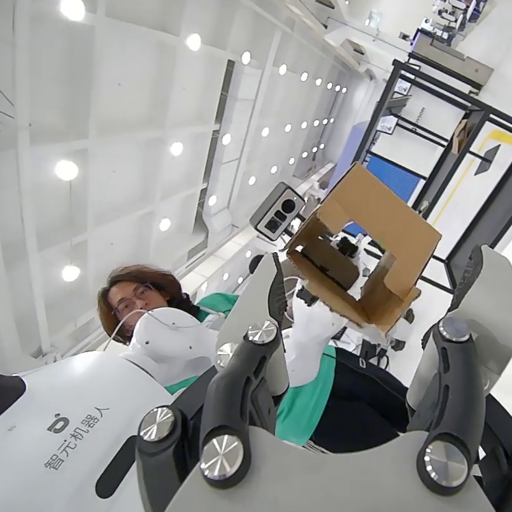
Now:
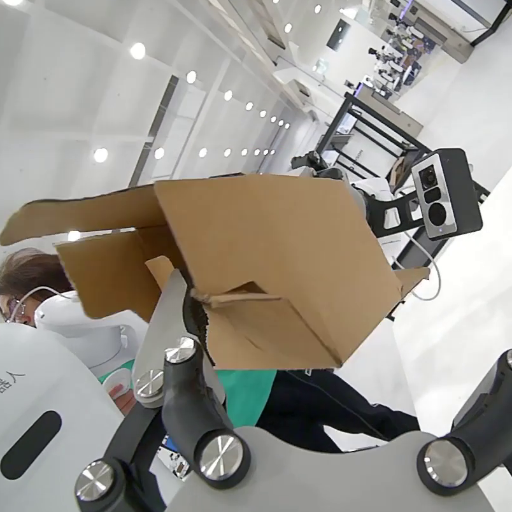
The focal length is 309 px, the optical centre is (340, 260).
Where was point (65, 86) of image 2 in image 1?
[138, 88]
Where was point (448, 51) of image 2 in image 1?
out of view
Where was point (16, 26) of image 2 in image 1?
[84, 39]
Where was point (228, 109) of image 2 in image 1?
[285, 83]
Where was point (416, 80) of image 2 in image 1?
[482, 15]
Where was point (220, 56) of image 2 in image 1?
[271, 31]
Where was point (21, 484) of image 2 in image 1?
[112, 503]
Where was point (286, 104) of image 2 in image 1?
[341, 67]
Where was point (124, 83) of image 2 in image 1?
[188, 76]
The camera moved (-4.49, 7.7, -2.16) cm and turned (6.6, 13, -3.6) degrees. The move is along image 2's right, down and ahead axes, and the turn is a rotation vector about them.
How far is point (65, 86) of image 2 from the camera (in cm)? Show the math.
Match in image 1: (138, 88)
Lens distortion: too large to triangulate
Estimated depth ≈ 312.5 cm
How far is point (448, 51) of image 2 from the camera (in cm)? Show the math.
Match in image 1: out of view, so can't triangulate
Estimated depth ≈ 372.6 cm
